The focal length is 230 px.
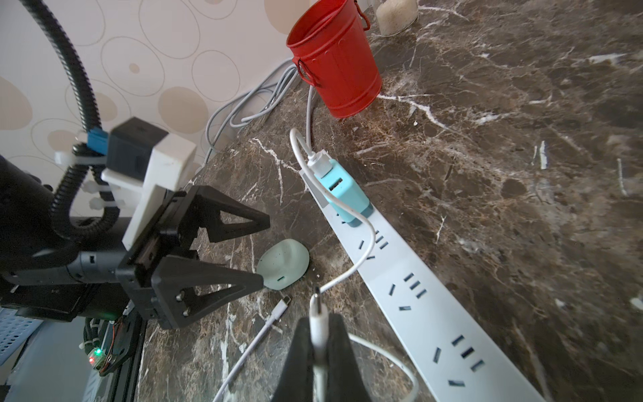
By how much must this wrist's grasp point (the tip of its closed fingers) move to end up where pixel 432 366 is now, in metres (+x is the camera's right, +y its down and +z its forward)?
(0.064, 0.039, 0.034)

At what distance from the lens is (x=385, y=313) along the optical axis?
0.512 feet

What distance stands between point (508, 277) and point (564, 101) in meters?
0.153

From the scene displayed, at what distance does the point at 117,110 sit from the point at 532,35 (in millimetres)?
725

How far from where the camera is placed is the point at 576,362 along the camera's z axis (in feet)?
0.401

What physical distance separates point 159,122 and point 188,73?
131 millimetres

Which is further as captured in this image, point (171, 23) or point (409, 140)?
point (171, 23)

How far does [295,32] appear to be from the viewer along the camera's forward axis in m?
0.308

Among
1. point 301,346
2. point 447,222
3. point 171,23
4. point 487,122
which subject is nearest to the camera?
point 301,346

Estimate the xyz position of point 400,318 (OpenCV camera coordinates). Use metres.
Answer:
(0.053, 0.073, 0.149)

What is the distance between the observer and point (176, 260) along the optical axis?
6.90 inches

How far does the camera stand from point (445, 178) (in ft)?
0.698

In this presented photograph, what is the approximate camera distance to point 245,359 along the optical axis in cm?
23.3

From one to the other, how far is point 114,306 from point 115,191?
0.313 m

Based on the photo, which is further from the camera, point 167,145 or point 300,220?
point 300,220

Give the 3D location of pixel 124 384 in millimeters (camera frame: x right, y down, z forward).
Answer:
(-276, 242, 316)

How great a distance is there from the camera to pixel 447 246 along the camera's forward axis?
184mm

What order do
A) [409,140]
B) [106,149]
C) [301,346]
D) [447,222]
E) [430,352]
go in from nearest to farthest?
[301,346]
[430,352]
[106,149]
[447,222]
[409,140]

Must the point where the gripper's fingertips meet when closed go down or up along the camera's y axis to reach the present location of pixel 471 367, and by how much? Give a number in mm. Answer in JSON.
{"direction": "down", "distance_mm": 33}

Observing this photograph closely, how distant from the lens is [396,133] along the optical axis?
0.900 ft

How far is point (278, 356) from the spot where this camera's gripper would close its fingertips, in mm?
155

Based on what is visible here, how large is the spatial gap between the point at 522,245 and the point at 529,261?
1.1cm

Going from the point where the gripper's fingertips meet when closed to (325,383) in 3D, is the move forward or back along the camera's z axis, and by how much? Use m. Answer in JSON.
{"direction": "back", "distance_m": 0.022}

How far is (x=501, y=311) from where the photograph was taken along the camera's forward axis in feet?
0.485

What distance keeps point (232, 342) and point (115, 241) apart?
15.2 cm

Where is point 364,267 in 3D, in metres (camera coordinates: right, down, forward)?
(0.035, 0.050, 0.180)

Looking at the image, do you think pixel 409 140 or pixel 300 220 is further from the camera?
pixel 300 220
